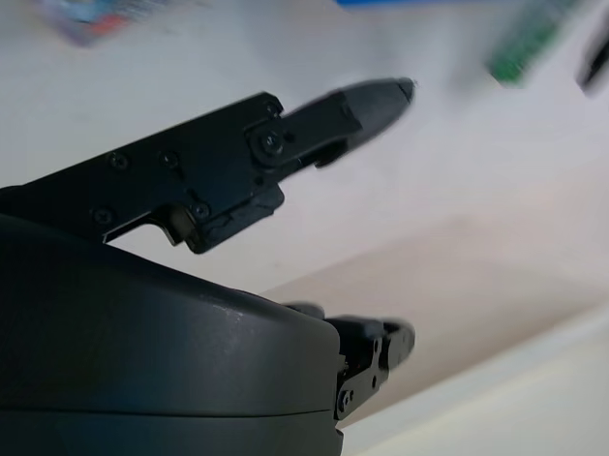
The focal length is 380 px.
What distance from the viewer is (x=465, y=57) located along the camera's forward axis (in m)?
0.404

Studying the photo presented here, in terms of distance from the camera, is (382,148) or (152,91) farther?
(382,148)

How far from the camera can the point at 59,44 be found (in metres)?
0.264

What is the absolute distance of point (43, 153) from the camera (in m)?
0.327

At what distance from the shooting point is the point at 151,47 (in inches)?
11.28

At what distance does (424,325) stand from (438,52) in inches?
30.36

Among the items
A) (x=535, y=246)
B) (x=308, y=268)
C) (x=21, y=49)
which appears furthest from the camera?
(x=535, y=246)

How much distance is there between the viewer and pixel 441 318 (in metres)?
0.998

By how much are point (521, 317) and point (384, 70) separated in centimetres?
87.7

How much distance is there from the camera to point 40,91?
0.932 feet

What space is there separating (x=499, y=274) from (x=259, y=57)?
0.952 metres

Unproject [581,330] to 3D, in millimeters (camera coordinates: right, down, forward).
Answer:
(527, 196, 704)

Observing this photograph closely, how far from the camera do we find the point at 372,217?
0.615 m

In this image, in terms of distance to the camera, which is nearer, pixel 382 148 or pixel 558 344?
pixel 382 148

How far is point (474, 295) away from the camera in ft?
3.322

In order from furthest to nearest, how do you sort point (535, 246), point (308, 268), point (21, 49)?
point (535, 246) → point (308, 268) → point (21, 49)

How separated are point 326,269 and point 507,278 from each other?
1.996ft

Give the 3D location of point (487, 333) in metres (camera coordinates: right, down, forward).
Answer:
(0.479, 0.276, 0.977)

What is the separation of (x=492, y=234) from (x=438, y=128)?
27.58 inches

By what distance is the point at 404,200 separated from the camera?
61.2 centimetres

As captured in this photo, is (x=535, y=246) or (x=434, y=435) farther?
(x=535, y=246)

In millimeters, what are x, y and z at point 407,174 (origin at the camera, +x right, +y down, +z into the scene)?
(150, -78, 552)

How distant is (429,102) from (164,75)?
0.293 meters
